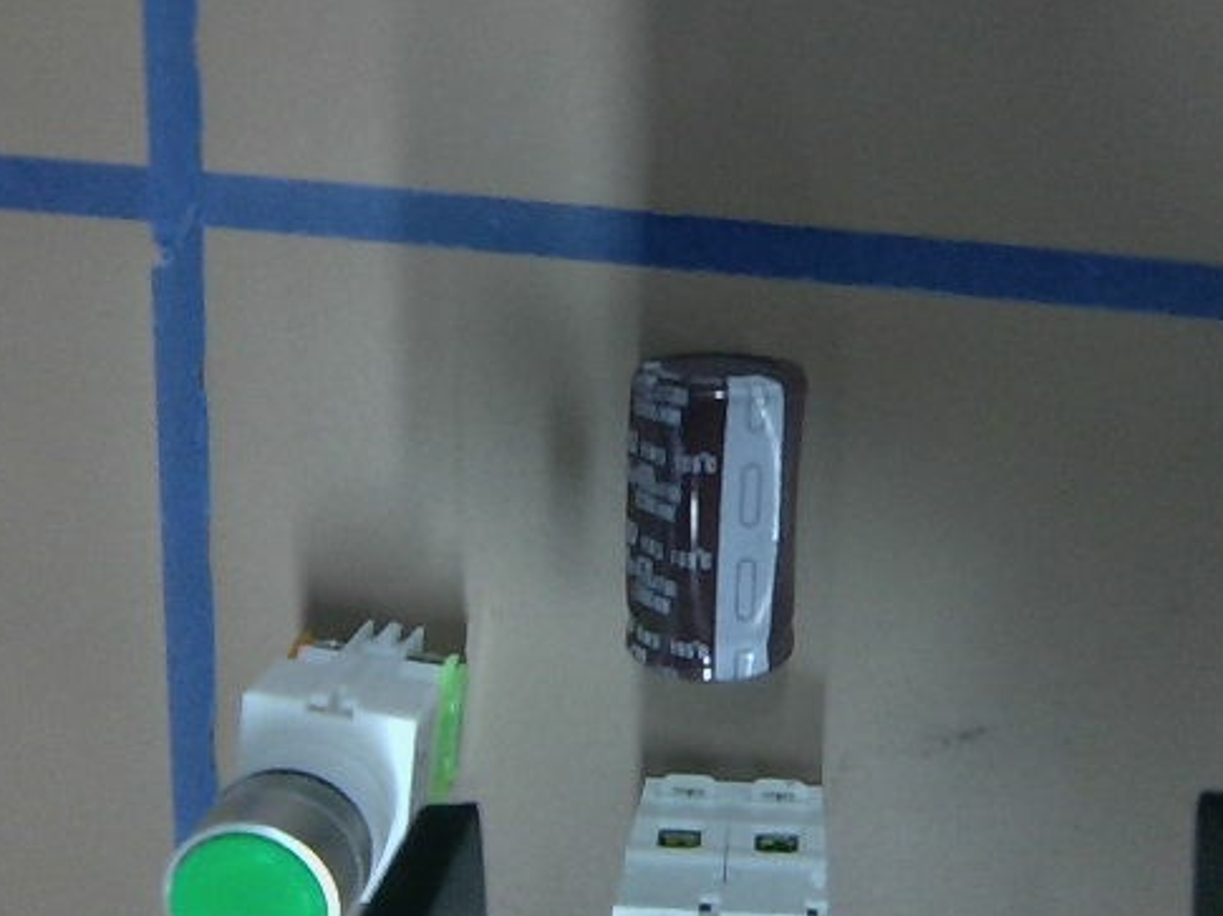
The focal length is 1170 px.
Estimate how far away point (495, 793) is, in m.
0.237
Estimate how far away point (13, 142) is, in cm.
21.2
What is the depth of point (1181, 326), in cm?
20.9
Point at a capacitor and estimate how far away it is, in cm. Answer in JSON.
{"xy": [717, 420], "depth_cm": 18.6}
